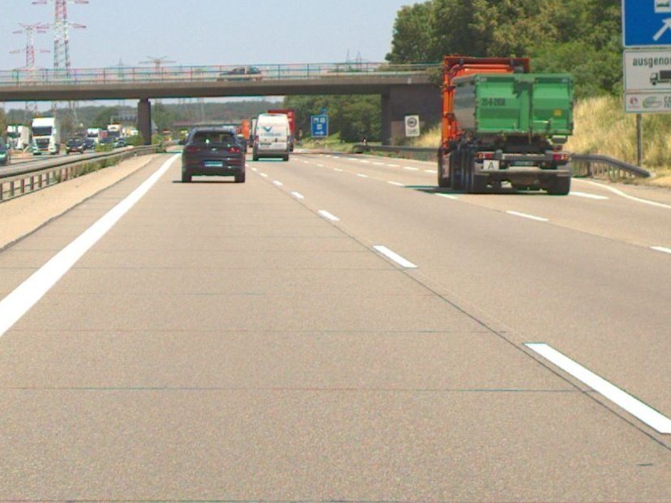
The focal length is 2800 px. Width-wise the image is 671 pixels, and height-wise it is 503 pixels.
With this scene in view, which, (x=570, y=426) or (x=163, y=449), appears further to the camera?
(x=570, y=426)

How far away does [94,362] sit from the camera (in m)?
18.3

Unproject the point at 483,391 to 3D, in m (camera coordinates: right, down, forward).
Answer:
(0.87, 0.82, 16.66)

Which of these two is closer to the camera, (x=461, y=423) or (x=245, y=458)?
(x=245, y=458)

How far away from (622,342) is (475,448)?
23.0ft

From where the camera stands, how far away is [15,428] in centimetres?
1423

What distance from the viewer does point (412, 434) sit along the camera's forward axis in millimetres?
14197

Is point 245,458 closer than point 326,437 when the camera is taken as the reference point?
Yes

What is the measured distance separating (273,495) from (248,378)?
18.5 ft

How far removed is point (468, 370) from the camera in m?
18.2

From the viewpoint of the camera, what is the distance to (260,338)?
20.6 m

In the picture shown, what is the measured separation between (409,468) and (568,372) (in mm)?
5412

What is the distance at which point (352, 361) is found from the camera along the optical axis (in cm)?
1849

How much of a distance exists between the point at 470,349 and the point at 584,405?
4066mm

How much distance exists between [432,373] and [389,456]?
4625mm

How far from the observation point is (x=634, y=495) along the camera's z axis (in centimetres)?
1201

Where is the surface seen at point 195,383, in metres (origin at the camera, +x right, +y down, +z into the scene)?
(-0.84, 0.79, 16.88)

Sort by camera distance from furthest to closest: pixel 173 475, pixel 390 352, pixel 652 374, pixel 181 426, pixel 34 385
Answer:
1. pixel 390 352
2. pixel 652 374
3. pixel 34 385
4. pixel 181 426
5. pixel 173 475

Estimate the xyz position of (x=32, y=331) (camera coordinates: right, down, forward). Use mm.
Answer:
(-2257, 593, 20872)

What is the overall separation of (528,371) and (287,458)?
510 cm

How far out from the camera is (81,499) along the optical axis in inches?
458

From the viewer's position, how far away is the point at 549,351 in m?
19.7

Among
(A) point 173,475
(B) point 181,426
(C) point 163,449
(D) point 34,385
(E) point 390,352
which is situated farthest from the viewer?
(E) point 390,352
